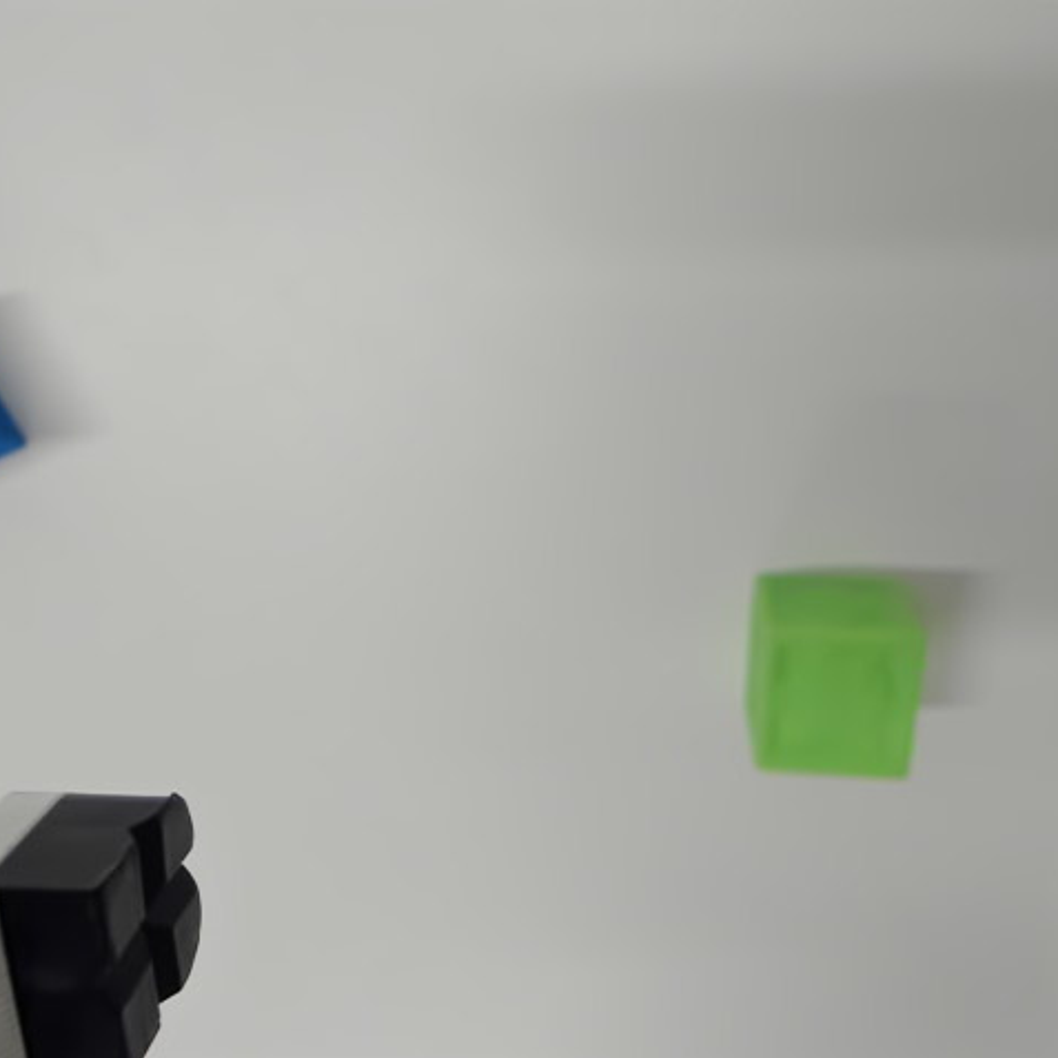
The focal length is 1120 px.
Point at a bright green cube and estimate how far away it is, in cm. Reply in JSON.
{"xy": [835, 673], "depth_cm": 37.9}
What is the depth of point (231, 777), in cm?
44.8
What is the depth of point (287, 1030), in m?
0.484
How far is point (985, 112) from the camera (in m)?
0.372
